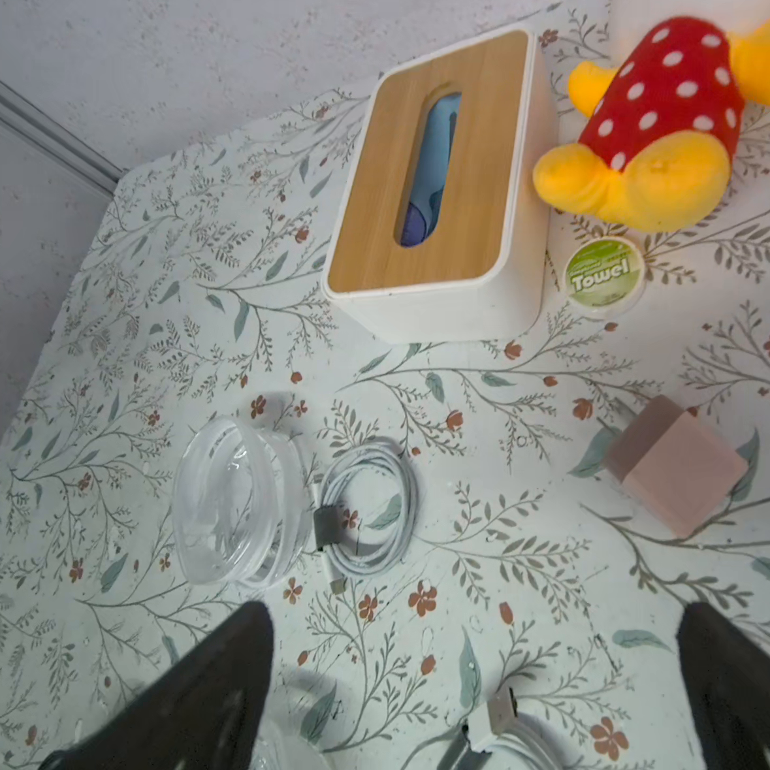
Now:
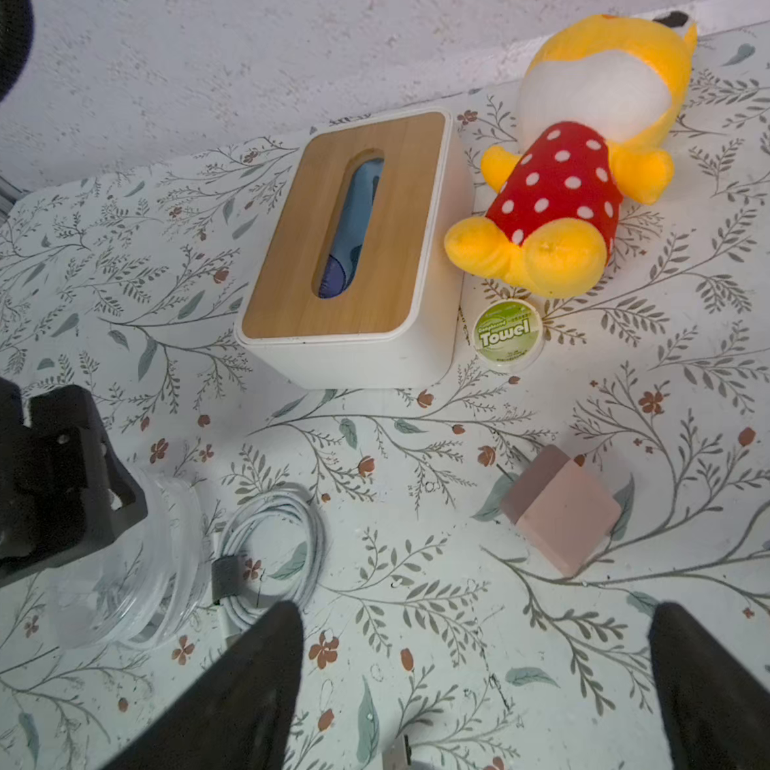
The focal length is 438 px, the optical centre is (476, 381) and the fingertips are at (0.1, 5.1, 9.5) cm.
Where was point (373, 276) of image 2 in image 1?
[457, 220]
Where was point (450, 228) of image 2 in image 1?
[539, 159]
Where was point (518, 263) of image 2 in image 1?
[618, 192]
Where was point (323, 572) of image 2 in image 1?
[418, 524]
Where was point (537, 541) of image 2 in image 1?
[645, 499]
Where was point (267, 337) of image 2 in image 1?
[353, 291]
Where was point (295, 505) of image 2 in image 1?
[387, 459]
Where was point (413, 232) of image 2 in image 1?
[498, 168]
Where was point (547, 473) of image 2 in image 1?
[658, 427]
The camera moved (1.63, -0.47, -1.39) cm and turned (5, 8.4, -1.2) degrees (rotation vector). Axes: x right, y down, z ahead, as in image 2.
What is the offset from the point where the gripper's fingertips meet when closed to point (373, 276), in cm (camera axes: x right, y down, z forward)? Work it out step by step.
In image 1: (457, 220)
Lens distortion: small
Without the rotation = (457, 220) rotated by (-5, -8.4, 1.2) degrees = (396, 259)
Shift in x = 396 - 373 = 23 px
Pixels from centre = 396 - 476 = -80 px
Depth = (focal length · move right - pixels from centre · move ahead) / shift = (438 · 1.63 - (-80) · (-1.39)) / 23 = (713.94 - 111.2) / 23 = 602.74 / 23 = 26.2 cm
Right of the camera ≈ -6.1 cm
Down from the camera ≈ -5.8 cm
From the fingertips = (right, down, depth) - fingertips = (-6.1, -5.8, 26.2) - (0.1, 5.1, 9.5) = (-6.2, -10.9, 16.7) cm
Between the fingers? no
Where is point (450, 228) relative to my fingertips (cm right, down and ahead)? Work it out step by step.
In image 1: (539, 159)
Lens distortion: small
Without the rotation = (539, 159) rotated by (-5, -8.4, 1.2) degrees = (477, 208)
Shift in x = 477 - 450 = 27 px
Pixels from centre = 477 - 476 = 1 px
Depth = (focal length · move right - pixels from centre · move ahead) / shift = (438 · 1.63 - 1 · (-1.39)) / 27 = (713.94 - (-1.39)) / 27 = 715.33 / 27 = 26.5 cm
Right of the camera ≈ -1.5 cm
Down from the camera ≈ -8.6 cm
From the fingertips = (right, down, depth) - fingertips = (-1.5, -8.6, 26.5) - (0.1, 5.1, 9.5) = (-1.6, -13.7, 17.0) cm
Between the fingers? no
